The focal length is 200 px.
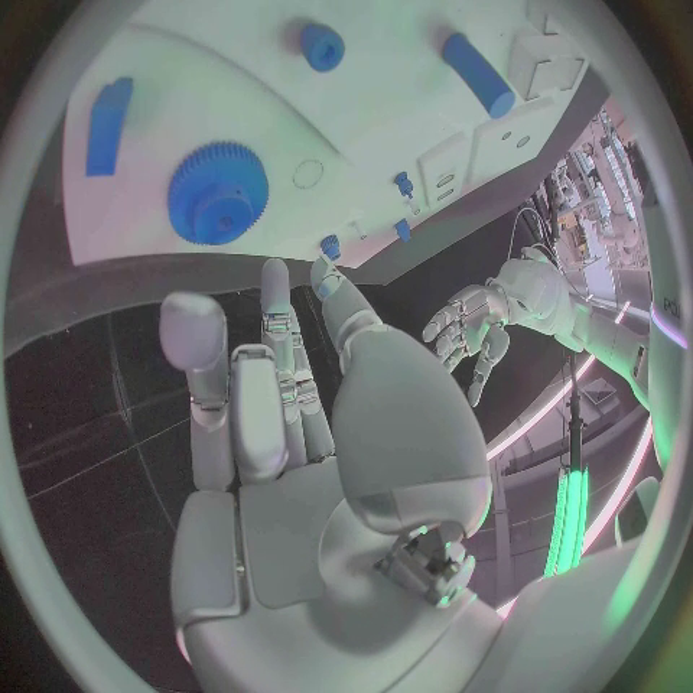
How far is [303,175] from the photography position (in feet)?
0.379

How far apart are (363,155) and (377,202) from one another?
86 mm

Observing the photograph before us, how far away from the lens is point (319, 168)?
0.116 m

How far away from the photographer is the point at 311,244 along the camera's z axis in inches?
8.45

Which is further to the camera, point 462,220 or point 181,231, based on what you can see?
point 462,220

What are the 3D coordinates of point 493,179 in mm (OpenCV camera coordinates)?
(251, -219, 216)

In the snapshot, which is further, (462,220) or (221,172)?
(462,220)

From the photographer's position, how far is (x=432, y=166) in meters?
0.149

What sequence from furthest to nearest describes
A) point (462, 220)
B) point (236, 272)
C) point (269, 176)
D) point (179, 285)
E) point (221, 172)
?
1. point (462, 220)
2. point (236, 272)
3. point (179, 285)
4. point (269, 176)
5. point (221, 172)

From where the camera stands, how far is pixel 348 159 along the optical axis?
0.109 m

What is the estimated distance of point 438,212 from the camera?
0.953ft

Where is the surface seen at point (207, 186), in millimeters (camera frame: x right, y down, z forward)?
(-68, -65, 73)

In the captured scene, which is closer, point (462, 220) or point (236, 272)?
point (236, 272)

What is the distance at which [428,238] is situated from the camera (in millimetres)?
428

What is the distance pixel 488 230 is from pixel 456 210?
0.431 m

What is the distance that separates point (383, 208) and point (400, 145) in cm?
9.1

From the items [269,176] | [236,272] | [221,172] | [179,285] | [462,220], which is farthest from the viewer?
[462,220]

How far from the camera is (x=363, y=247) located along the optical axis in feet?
0.991

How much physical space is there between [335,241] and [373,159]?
9.7 centimetres

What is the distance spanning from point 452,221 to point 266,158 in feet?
1.429

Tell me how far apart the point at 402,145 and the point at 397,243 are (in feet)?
0.840

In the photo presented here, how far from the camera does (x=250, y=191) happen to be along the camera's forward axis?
91 millimetres

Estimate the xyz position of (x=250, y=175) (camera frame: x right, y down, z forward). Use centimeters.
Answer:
(-4.9, -7.4, 8.3)
